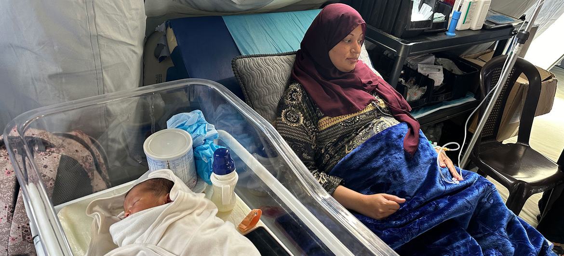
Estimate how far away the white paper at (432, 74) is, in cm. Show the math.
Endpoints: (417, 70), (443, 70)
Physical size ≈ 14.6 cm
Size in the image = 443 - 417 = 26 px
Focal length ≈ 370 px
Depth = focal length · physical size / size in the image = 370 · 14.6 / 26 = 207.8 cm
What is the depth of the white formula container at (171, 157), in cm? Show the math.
Endpoints: (187, 131), (187, 186)
Physical size ≈ 14.6 cm
Size in the image = 186 - 131 = 55 px
Depth = focal length · physical size / size in the image = 370 · 14.6 / 55 = 98.2 cm
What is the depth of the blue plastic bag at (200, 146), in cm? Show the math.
Endpoints: (169, 118), (211, 183)
Physical size ≈ 22.4 cm
Size in the image = √((211 - 169)² + (183 - 118)²) = 77 px
Depth = focal length · physical size / size in the image = 370 · 22.4 / 77 = 107.6 cm
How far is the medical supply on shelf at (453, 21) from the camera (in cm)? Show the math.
Endpoints: (456, 10), (449, 36)
Physical size ≈ 14.3 cm
Size in the image = √((456 - 449)² + (36 - 10)²) = 27 px
Depth = focal length · physical size / size in the image = 370 · 14.3 / 27 = 196.0 cm
